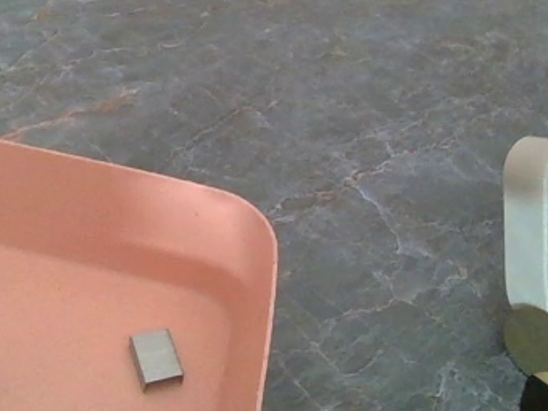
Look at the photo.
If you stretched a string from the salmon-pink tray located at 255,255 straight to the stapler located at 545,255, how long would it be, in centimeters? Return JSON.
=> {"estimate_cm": 9.1}
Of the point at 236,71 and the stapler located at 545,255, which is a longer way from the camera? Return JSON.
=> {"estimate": "point at 236,71"}
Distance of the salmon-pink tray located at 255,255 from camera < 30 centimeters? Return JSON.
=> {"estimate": true}
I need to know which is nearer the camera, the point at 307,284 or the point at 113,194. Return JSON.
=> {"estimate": "point at 113,194"}
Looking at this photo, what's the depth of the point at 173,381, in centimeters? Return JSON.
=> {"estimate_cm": 19.3}
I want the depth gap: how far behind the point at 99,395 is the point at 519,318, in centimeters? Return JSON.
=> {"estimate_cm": 3.5}
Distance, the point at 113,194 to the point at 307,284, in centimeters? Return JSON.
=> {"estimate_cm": 8.0}
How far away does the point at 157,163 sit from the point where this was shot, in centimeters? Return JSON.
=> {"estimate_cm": 26.7}
